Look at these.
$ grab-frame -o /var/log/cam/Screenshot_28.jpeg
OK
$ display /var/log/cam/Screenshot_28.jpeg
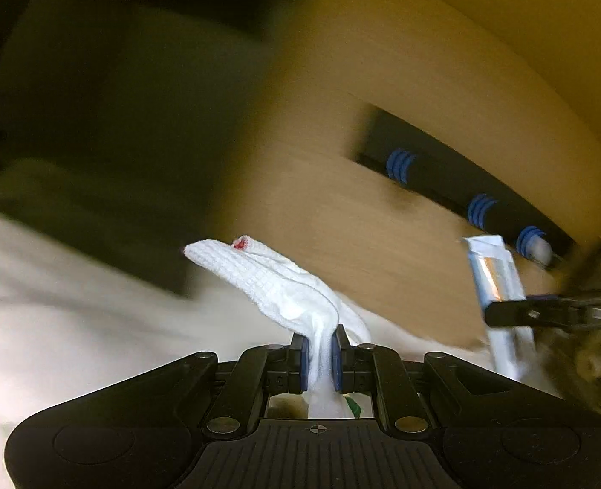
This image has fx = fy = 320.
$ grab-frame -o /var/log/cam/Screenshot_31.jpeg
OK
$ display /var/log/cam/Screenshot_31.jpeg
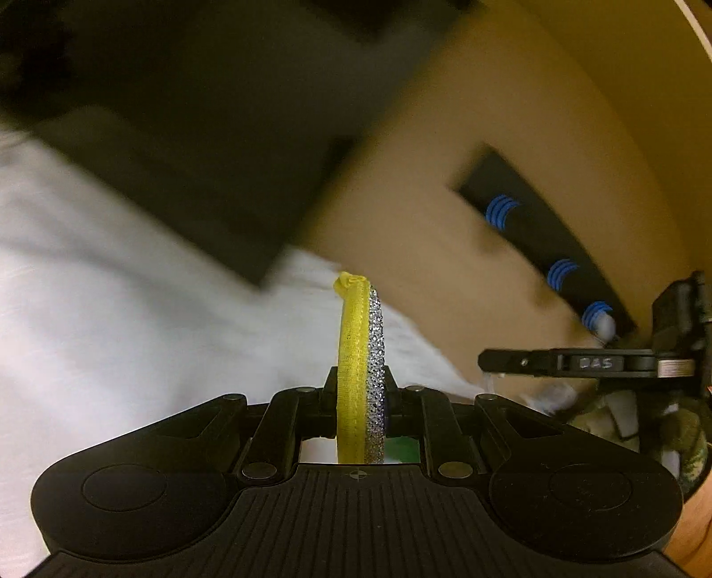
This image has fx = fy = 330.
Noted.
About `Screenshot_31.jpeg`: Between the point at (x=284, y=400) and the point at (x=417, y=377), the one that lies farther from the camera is the point at (x=417, y=377).
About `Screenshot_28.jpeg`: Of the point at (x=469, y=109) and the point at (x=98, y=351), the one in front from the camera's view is the point at (x=98, y=351).
